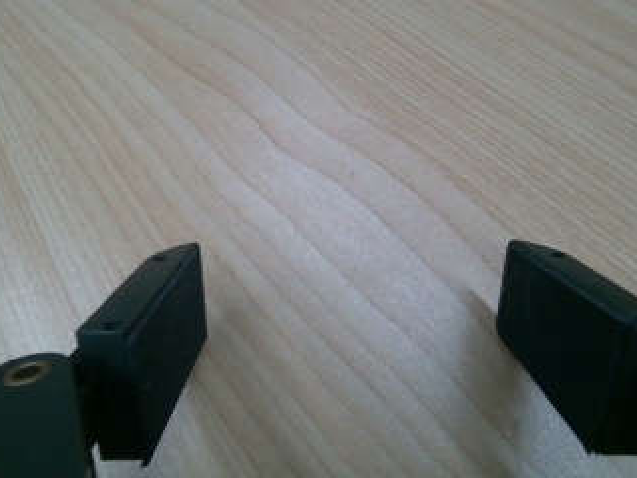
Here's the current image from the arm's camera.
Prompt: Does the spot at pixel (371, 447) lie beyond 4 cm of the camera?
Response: Yes.

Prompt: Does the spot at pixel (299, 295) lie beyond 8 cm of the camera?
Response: Yes.

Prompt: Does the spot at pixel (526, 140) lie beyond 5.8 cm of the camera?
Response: Yes.

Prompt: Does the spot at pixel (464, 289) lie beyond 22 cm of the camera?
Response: No.

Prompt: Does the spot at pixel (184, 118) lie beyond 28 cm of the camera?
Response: No.

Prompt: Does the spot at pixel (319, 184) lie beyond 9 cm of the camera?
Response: Yes.

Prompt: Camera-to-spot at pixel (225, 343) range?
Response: Approximately 10.3 cm.

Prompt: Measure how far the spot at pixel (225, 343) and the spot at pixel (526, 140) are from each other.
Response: Approximately 10.8 cm.

